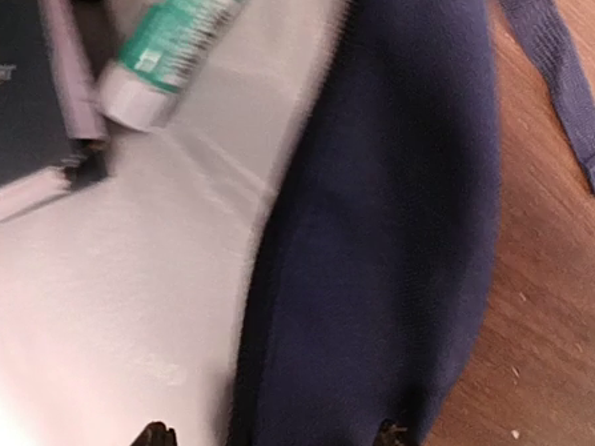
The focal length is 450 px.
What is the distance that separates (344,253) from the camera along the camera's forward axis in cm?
15.2

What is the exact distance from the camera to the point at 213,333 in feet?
0.483

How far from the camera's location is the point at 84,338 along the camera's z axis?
0.463 feet

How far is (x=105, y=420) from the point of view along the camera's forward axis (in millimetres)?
139

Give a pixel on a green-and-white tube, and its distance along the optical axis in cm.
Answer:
(181, 13), 11.5 cm

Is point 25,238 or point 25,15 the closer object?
point 25,15

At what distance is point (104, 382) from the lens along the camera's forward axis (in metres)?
0.141

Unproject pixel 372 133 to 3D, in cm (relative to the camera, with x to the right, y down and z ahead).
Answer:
(2.6, -3.1, 15.6)

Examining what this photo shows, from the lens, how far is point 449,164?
15.8 cm

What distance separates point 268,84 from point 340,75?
0.086ft

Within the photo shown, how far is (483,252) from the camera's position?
158mm

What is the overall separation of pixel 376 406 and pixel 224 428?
0.053 meters

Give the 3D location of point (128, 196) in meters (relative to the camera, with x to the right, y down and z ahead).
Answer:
(-0.058, -0.009, 0.147)

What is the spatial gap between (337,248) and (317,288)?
15 millimetres

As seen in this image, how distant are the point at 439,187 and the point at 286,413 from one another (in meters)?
0.095

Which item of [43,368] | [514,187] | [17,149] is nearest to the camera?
[17,149]

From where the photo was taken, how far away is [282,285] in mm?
149

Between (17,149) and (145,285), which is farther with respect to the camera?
(145,285)
